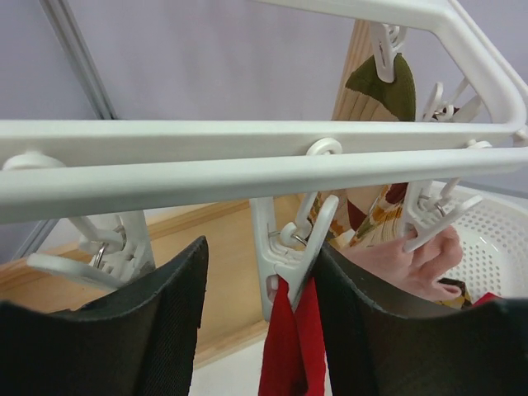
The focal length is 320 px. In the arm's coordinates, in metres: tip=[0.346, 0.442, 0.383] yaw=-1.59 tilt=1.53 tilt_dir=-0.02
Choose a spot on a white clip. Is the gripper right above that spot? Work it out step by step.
White clip: pixel (285, 247)
Spot straight below the gripper: (258, 378)
Gap right in the image ≈ 0.011 m
Gap up in the image ≈ -0.011 m (measured in the arm's xy plane; from this camera angle, the point appears above the landing spot)
Image right, in the arm's axes = (cos(yaw), sin(yaw)) = (cos(-1.59), sin(-1.59)) = (-0.019, -1.000)
Image up, in the arm's axes = (-sin(yaw), cos(yaw)) = (1.000, -0.019)
Move = gap right × image right + gap up × image up = 0.011 × (-0.019, -1.000) + (-0.011) × (1.000, -0.019) = (-0.011, -0.011) m
Target = tip + move = (0.346, 0.442) + (-0.011, -0.011) = (0.335, 0.431) m
Length of the move = √((-0.011)² + (-0.011)²) = 0.016 m
Lined up (within 0.02 m)? 0.016 < 0.02, so yes
